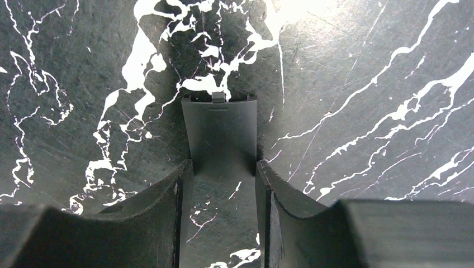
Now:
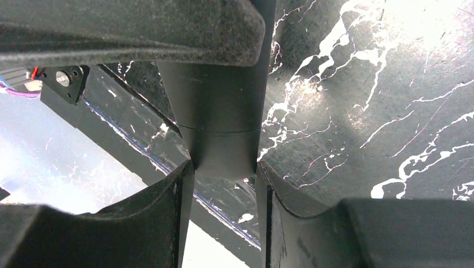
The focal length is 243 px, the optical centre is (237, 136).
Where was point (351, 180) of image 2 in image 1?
[230, 231]
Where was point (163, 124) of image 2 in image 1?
out of view
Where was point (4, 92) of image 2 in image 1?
out of view
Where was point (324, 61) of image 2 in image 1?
[139, 96]
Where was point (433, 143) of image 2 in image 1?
[311, 182]
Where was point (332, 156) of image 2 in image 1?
[198, 212]
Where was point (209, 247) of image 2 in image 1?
out of view
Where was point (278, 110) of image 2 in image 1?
[100, 170]
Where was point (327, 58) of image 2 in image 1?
[143, 92]
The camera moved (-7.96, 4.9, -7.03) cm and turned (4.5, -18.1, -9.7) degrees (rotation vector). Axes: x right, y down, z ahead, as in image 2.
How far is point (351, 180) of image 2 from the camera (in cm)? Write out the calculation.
Same point in image 1: (230, 231)
Lens distortion: small
Without the rotation = (230, 231) rotated by (-4.5, 18.1, 9.7) degrees = (290, 261)
Disparity in y = 261 − 180 = 81 px
Pixels from centre = 261 − 136 = 125 px
Depth = (focal length × move down − pixels from centre × move ahead) / disparity = (243 × 4.9 − 125 × (-7.03)) / 81 = (1190.7 − (-878.75)) / 81 = 2069.45 / 81 = 25.5 cm
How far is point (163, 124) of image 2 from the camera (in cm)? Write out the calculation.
Same point in image 1: out of view, so can't triangulate
Depth by eye ≈ 30.1 cm
